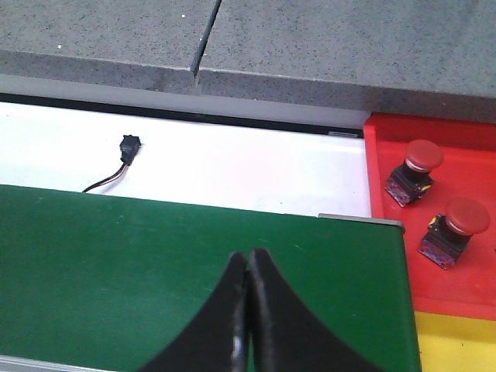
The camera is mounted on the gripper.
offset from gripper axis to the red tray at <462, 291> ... 0.21 m to the right and 0.17 m down.
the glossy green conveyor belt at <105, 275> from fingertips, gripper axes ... 0.12 m to the left, 0.12 m down and 0.17 m forward.
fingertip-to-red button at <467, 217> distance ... 0.30 m.
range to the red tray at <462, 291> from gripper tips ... 0.35 m.
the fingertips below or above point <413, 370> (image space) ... Above.
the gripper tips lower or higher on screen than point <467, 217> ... Lower.
